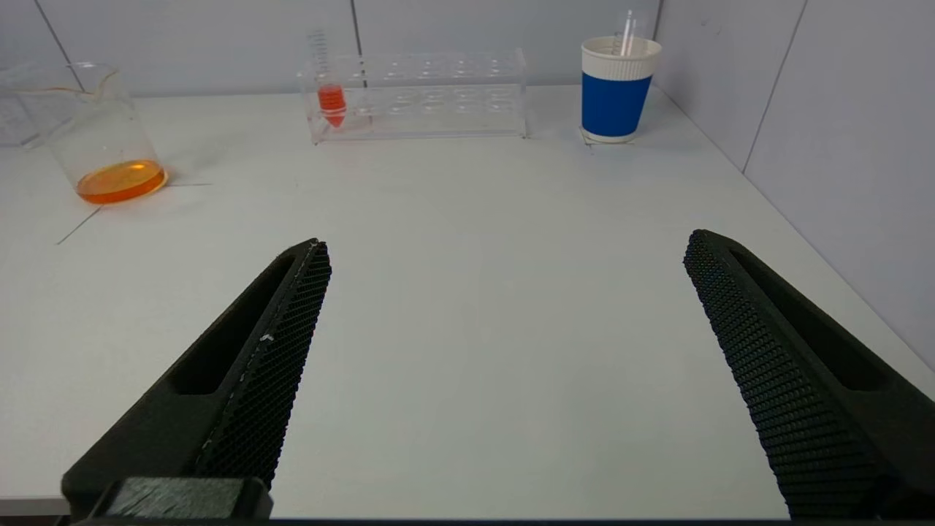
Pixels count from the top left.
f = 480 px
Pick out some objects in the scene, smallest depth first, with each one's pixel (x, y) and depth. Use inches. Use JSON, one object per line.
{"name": "clear beaker", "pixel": [89, 122], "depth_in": 15.5}
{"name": "blue white paper cup", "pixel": [614, 89], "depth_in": 18.1}
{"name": "clear test tube", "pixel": [330, 93], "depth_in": 19.9}
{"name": "clear plastic tube rack", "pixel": [448, 94], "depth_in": 23.9}
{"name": "clear test tube", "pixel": [625, 31], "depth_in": 24.7}

